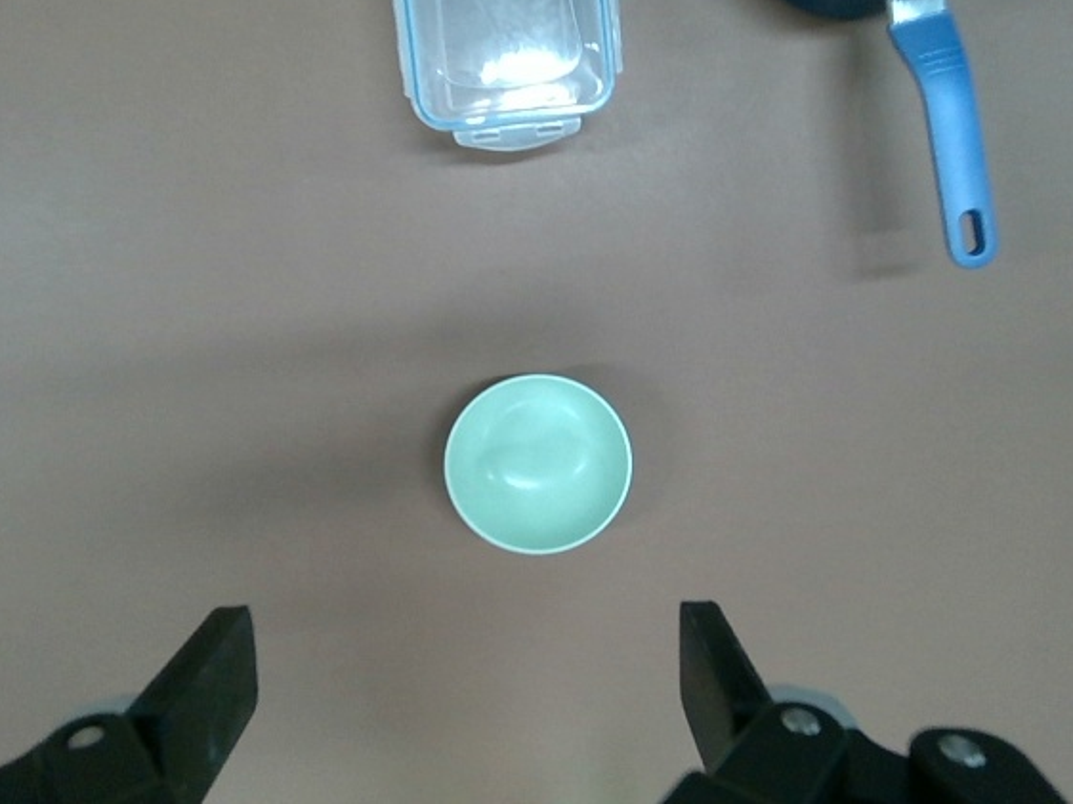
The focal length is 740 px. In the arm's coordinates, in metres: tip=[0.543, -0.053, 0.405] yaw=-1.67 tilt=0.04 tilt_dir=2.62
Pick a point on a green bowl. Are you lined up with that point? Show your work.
Green bowl: at (539, 449)
Where the gripper would land: (505, 346)
Error right in the picture: about 0.025 m
Error up in the picture: about -0.081 m
Picture right, in the arm's axes = (cos(yaw), sin(yaw)) = (cos(-1.67), sin(-1.67)) = (-0.099, -0.995)
Picture up, in the arm's axes = (-sin(yaw), cos(yaw)) = (0.995, -0.099)
Move = error right * picture right + error up * picture up = 0.025 * (-0.099, -0.995) + (-0.081) * (0.995, -0.099) = (-0.083, -0.017) m
New position = tip + move = (0.543, -0.053) + (-0.083, -0.017) = (0.460, -0.070) m
Length of the move = sqrt((-0.083)^2 + (-0.017)^2) = 0.085 m
Lined up (within 0.02 m)? 0.085 >= 0.02, so no
